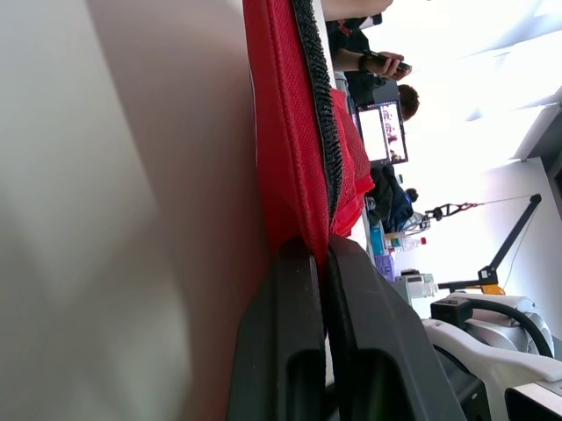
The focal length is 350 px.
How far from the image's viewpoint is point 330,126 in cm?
8.1

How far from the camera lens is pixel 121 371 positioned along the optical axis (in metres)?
0.07

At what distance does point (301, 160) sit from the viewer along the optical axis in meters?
0.08

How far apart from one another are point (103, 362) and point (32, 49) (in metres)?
0.07

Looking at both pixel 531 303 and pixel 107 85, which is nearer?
pixel 107 85

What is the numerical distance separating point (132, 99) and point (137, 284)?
0.162 ft

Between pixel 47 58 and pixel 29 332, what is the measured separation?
5.6 cm

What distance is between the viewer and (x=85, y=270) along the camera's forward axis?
0.07 meters

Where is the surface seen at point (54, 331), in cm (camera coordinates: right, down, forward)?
(-4.3, 2.2, 6.4)

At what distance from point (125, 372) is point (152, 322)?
0.037ft

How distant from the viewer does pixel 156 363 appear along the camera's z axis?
0.255 feet

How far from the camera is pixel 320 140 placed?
0.263 feet

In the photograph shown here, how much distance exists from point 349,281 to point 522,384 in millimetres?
122

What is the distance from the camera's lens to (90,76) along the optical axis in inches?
3.23

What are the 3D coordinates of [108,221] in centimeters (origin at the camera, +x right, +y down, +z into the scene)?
(-4.0, 0.2, 7.8)

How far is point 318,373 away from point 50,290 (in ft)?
0.17

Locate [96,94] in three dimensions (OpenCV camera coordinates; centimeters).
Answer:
(-4.6, -2.9, 8.3)

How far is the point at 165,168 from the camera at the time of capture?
96mm

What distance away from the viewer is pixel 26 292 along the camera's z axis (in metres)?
0.06

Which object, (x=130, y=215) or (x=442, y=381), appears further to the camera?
(x=130, y=215)

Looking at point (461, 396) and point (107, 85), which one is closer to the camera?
point (107, 85)

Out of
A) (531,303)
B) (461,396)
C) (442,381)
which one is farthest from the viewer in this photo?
(531,303)

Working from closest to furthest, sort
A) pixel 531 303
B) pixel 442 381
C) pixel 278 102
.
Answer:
1. pixel 442 381
2. pixel 278 102
3. pixel 531 303
